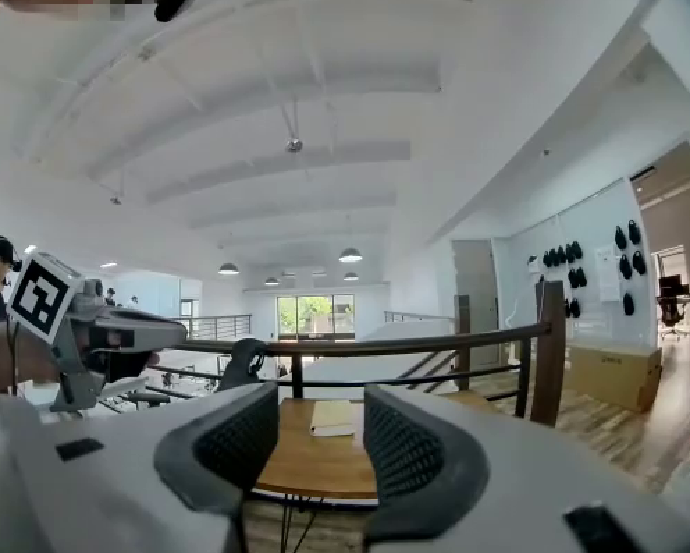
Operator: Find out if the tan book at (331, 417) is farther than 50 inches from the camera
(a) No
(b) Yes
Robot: (a) No
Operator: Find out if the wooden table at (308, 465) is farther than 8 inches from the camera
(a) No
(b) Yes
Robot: (b) Yes
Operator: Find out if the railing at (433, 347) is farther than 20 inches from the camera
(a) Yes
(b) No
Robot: (a) Yes
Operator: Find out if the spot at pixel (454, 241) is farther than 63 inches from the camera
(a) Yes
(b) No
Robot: (a) Yes
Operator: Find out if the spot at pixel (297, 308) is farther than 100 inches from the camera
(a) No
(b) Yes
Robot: (b) Yes
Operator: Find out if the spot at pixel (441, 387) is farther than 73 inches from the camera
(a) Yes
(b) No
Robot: (a) Yes
